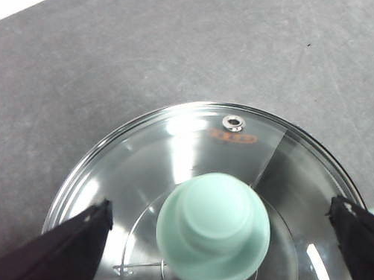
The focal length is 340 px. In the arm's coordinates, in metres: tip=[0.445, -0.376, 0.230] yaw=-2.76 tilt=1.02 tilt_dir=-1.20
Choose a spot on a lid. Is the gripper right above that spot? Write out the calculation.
Lid: pixel (194, 164)
Going straight down, the gripper lands at: (225, 216)
Offset right in the picture: about -0.017 m
Offset up in the picture: about 0.055 m
Picture right, in the arm's axes = (cos(yaw), sin(yaw)) = (cos(-2.76), sin(-2.76)) = (-0.928, -0.372)
Picture up, in the arm's axes = (-sin(yaw), cos(yaw)) = (0.372, -0.928)
Move = offset right * picture right + offset up * picture up = -0.017 * (-0.928, -0.372) + 0.055 * (0.372, -0.928) = (0.036, -0.045) m
Goal = tip + move = (0.445, -0.376) + (0.036, -0.045) = (0.481, -0.421) m
Distance to move = sqrt(0.036^2 + (-0.045)^2) = 0.058 m
Lined up (within 0.02 m)? 0.058 >= 0.02, so no
